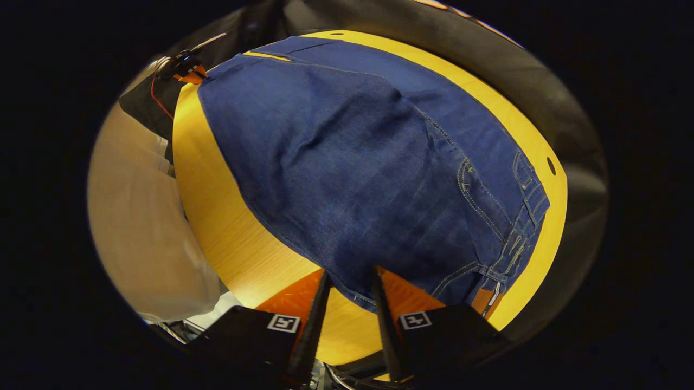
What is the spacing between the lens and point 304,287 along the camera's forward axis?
0.10 metres

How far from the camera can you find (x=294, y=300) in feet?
0.28

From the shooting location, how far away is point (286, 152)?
160mm

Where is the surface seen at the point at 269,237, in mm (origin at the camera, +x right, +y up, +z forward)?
(-75, -42, 152)

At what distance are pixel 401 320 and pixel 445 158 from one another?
0.17 meters

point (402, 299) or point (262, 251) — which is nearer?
point (402, 299)

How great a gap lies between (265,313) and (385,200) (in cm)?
13.5

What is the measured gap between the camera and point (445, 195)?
0.500 ft

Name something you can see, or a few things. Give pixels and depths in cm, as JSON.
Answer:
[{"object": "jeans", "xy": [368, 162], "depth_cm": 15.8}]

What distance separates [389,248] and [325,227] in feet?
0.20

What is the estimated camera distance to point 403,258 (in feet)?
0.46

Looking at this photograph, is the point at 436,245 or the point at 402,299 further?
the point at 436,245

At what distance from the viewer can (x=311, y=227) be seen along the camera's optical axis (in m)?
0.15

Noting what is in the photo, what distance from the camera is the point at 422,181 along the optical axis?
0.15 m

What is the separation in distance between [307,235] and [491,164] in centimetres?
22.6

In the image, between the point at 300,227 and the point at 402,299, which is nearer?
the point at 402,299

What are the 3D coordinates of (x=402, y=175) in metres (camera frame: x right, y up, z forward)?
(0.051, 0.026, 0.156)

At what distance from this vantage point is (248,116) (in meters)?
0.17
